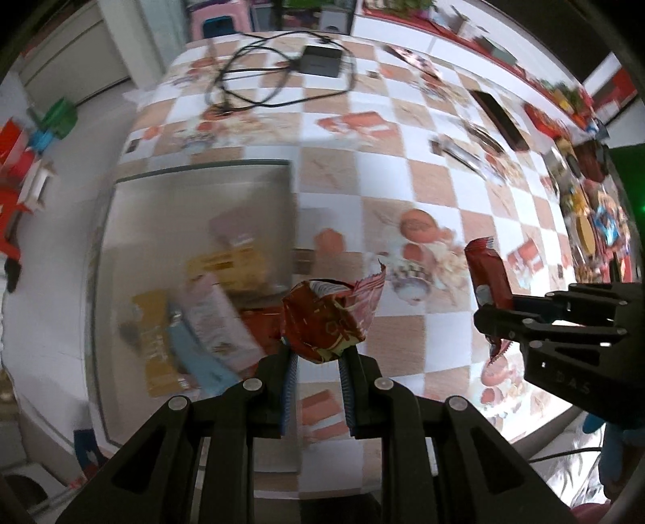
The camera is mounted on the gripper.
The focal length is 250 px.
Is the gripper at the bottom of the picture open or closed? It is partly closed, with its jaws around a red packet.
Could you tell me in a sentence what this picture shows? A robot gripper is holding a red snack packet above a checkered tablecloth, beside a clear bin of other packets, with a second gripper holding another red packet at the right.
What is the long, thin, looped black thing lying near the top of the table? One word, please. Cable
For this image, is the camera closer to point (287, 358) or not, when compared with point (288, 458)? Yes.
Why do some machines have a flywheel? A flywheel stores rotational energy and helps keep the machine's speed steady.
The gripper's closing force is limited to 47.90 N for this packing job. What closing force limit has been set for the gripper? The closing force is limited to 47.90 N.
